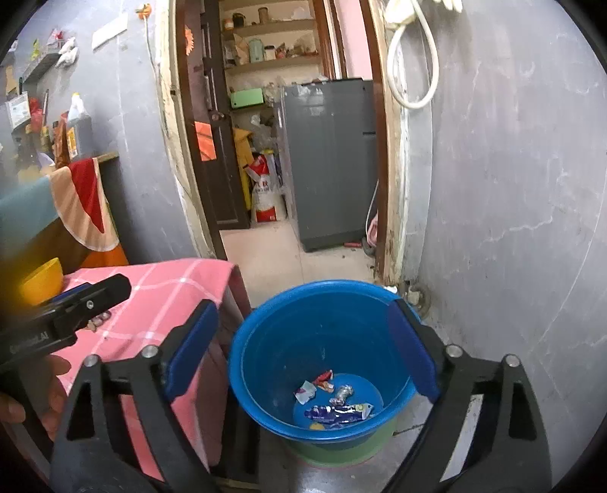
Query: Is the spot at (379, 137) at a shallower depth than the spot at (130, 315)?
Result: No.
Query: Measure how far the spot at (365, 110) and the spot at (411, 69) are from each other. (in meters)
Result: 0.423
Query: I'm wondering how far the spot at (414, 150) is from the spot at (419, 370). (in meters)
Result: 0.757
